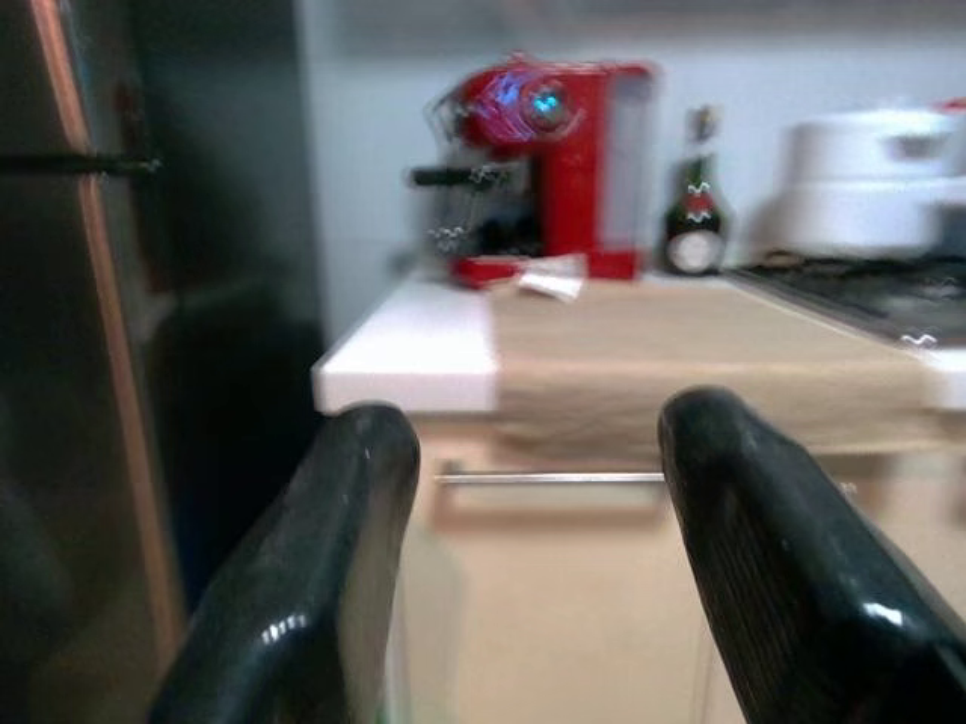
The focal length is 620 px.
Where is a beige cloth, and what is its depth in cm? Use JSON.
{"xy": [592, 365], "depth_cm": 49.1}
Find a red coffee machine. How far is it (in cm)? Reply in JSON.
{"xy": [545, 136], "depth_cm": 75.5}
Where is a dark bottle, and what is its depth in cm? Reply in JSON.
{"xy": [696, 225], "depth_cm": 88.0}
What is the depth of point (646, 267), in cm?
94.6
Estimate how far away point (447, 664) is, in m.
0.59
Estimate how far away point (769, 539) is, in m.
0.07
